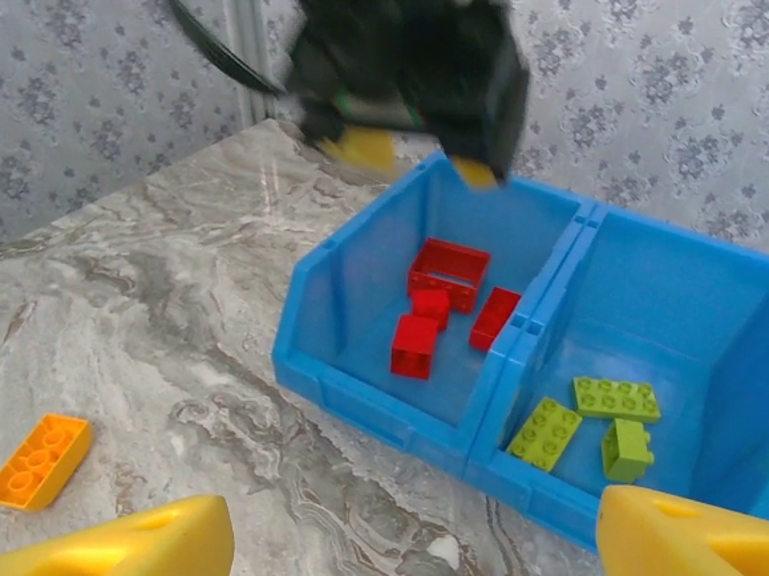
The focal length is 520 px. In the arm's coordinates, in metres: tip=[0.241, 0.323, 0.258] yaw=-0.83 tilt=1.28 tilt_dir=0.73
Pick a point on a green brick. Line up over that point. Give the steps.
Green brick: at (626, 457)
Spot straight below the gripper: below the picture
Error right in the picture ≈ 0.150 m
Error up in the picture ≈ 0.148 m
Picture right, in the arm's axes = (cos(yaw), sin(yaw)) = (cos(-0.83), sin(-0.83)) = (0.675, -0.738)
Picture up, in the arm's axes = (-sin(yaw), cos(yaw)) = (0.738, 0.675)
Move = error right · picture right + error up · picture up = 0.150 · (0.675, -0.738) + 0.148 · (0.738, 0.675) = (0.210, -0.011) m
New position = tip + move = (0.241, 0.323) + (0.210, -0.011) = (0.451, 0.312) m
Distance to move = √(0.210² + (-0.011)²) = 0.210 m
Lined up before moving (within 0.02 m)? 0.210 ≥ 0.02, so no
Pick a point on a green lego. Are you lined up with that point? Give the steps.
Green lego: at (546, 432)
Spot straight below the gripper: below the picture
Error right in the picture ≈ 0.103 m
Error up in the picture ≈ 0.174 m
Picture right, in the arm's axes = (cos(yaw), sin(yaw)) = (cos(-0.83), sin(-0.83)) = (0.675, -0.738)
Picture up, in the arm's axes = (-sin(yaw), cos(yaw)) = (0.738, 0.675)
Move = error right · picture right + error up · picture up = 0.103 · (0.675, -0.738) + 0.174 · (0.738, 0.675) = (0.198, 0.041) m
New position = tip + move = (0.241, 0.323) + (0.198, 0.041) = (0.439, 0.364) m
Distance to move = √(0.198² + 0.041²) = 0.202 m
Lined up (within 0.02 m)? 0.202 ≥ 0.02, so no
